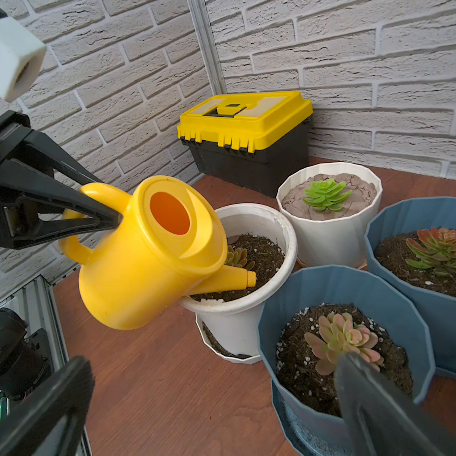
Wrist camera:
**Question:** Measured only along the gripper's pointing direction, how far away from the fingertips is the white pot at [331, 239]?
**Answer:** 23.9 centimetres

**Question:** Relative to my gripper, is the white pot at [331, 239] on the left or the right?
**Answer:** Right

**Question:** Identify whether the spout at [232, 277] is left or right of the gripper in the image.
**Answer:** Right

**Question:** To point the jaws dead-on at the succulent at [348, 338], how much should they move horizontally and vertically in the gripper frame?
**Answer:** Right: 12.0 centimetres; down: 10.3 centimetres

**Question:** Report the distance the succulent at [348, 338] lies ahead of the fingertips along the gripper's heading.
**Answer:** 10.4 centimetres

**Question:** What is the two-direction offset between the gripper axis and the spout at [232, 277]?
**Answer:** Right: 1.6 centimetres; down: 8.3 centimetres

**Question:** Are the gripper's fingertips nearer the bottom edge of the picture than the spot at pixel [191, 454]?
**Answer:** No

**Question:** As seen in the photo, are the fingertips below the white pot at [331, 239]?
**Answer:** Yes

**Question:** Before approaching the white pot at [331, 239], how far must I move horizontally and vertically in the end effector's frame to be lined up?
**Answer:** Right: 15.3 centimetres; down: 8.4 centimetres

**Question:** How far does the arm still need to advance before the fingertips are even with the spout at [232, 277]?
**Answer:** 15.9 centimetres

